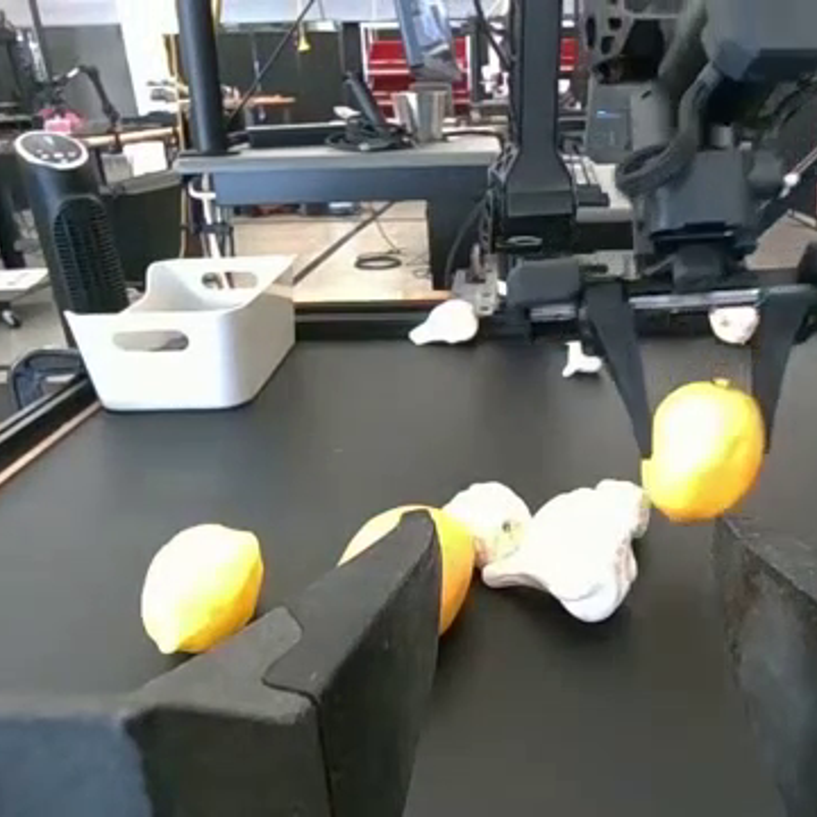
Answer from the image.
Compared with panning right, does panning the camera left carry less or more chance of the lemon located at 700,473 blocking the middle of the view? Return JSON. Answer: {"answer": "less"}
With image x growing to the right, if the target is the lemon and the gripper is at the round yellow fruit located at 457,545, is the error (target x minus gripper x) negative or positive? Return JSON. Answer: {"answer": "positive"}
